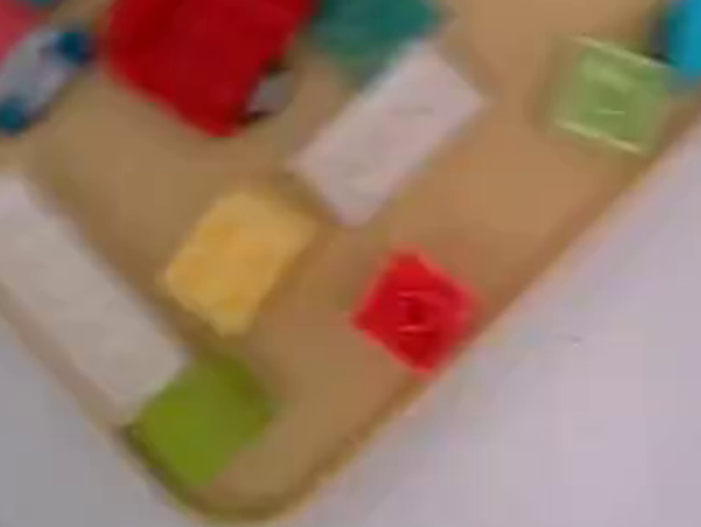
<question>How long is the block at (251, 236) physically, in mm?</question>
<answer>48 millimeters</answer>
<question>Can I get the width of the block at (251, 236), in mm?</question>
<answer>34 millimeters</answer>
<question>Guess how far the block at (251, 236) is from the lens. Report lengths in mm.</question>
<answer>291 millimeters</answer>
